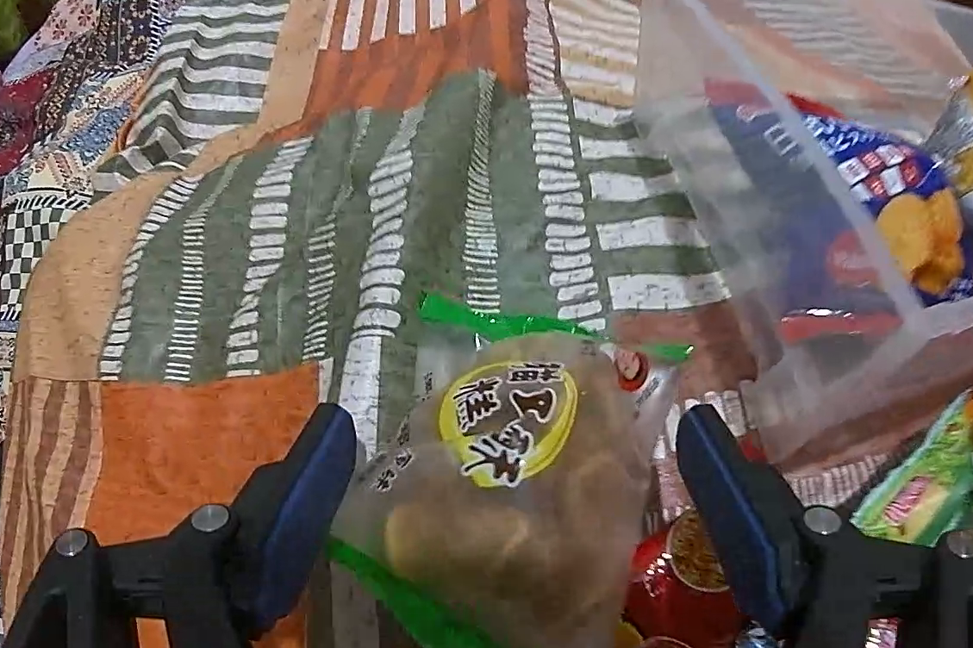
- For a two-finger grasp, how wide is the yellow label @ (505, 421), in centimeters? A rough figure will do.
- 3 centimeters.
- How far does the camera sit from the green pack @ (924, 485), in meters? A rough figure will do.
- 0.10 meters.
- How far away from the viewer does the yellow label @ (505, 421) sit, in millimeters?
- 103 millimeters.
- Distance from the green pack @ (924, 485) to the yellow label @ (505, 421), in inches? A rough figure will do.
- 4 inches.
